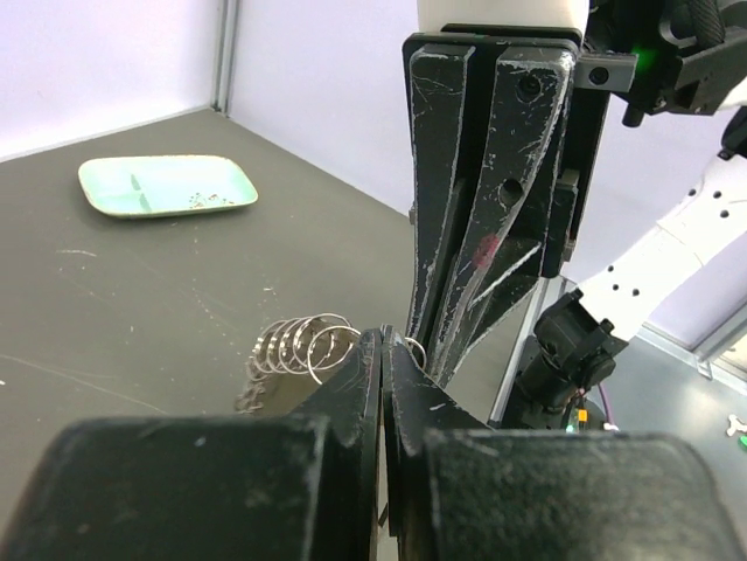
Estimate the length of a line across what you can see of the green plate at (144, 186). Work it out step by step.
Real size ≈ 21.9 cm
Edge pixels: (83, 190), (248, 180)
Size in pixels = sqrt((248 - 83)^2 + (190 - 180)^2) = 165 px
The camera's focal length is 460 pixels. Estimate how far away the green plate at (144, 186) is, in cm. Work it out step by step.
Distance = focal length * real size / size in pixels = 460 * 21.9 / 165 = 61.1 cm
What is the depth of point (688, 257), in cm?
43.1
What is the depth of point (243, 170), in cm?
76.3
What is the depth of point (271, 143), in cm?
86.5
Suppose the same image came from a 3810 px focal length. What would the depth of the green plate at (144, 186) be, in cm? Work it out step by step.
Distance = focal length * real size / size in pixels = 3810 * 21.9 / 165 = 505.7 cm
